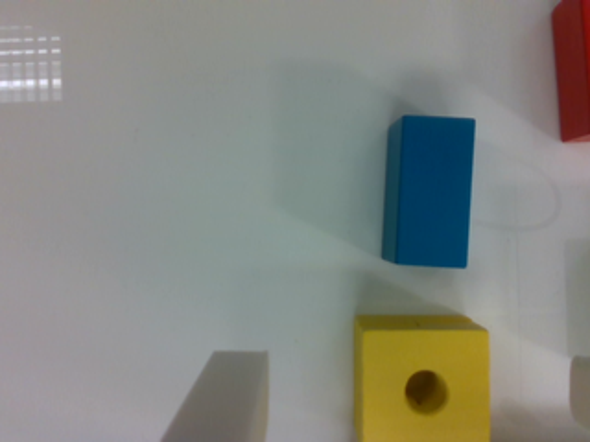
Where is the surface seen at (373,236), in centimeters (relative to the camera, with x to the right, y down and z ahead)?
(3.5, 0.7, 25.3)

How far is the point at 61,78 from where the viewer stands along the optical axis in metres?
0.251

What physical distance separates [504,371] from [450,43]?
0.485ft

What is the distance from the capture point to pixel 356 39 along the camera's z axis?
251 mm

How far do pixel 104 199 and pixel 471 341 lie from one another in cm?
16.7

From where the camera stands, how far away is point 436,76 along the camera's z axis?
0.251 meters

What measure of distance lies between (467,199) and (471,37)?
0.077 meters

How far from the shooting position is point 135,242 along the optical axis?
0.828ft

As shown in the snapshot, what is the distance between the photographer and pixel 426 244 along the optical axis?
0.227 meters

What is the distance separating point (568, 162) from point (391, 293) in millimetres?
97

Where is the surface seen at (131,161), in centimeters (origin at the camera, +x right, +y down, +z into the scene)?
(-7.3, -2.6, 25.2)

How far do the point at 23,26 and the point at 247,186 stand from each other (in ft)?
0.397

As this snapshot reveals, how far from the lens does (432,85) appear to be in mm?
251

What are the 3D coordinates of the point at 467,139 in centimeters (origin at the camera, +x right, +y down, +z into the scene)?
(6.8, -3.2, 22.5)

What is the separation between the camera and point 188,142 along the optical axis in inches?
9.91

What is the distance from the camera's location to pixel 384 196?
253 millimetres

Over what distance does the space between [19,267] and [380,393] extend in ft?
0.542

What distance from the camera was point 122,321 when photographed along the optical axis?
0.830ft
